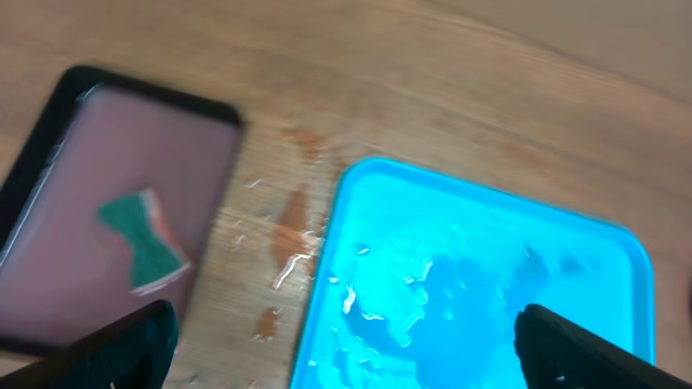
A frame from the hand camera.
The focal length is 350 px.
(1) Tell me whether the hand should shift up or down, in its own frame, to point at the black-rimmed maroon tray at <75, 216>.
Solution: down
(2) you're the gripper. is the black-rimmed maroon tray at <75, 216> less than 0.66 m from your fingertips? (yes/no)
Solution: yes
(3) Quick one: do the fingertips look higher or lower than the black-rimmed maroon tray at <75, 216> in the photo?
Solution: lower
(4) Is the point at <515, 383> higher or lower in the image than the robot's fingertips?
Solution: lower
